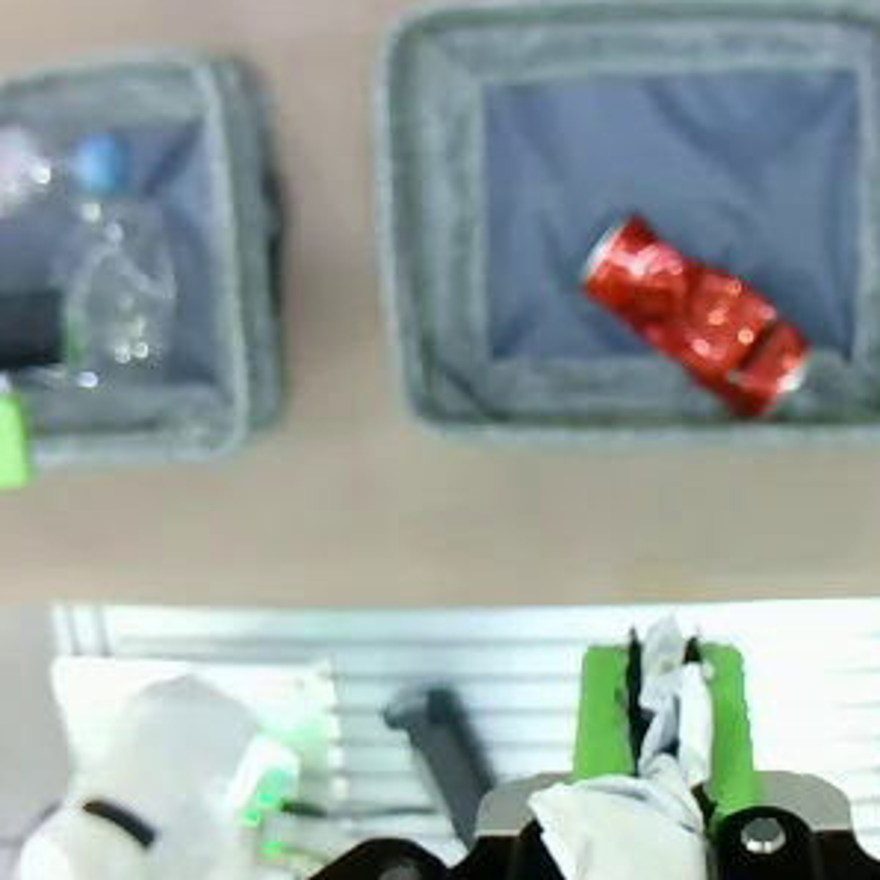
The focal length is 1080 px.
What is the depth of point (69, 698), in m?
0.844
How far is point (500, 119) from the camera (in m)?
0.579
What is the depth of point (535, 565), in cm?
64.4
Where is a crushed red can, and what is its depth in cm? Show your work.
Location: (695, 311)
Endpoints: (602, 237), (791, 388)
Apparent span = √((791 - 602)² + (388 - 237)²) = 242 px
True span ≈ 12.6 cm
Distance from the camera = focal length · true span / apparent span = 1080 · 12.6 / 242 = 56.2 cm
